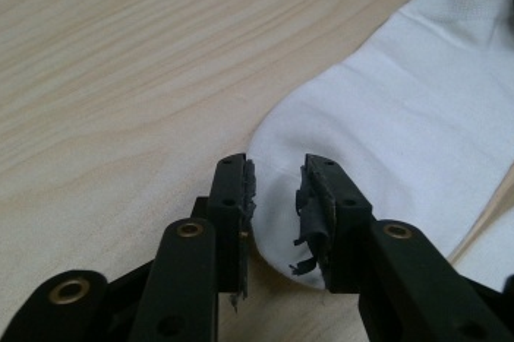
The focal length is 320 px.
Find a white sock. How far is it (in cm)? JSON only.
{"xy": [423, 111], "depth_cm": 13.1}
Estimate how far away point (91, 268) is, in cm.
10.1
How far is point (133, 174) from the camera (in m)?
0.117
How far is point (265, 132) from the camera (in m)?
0.107
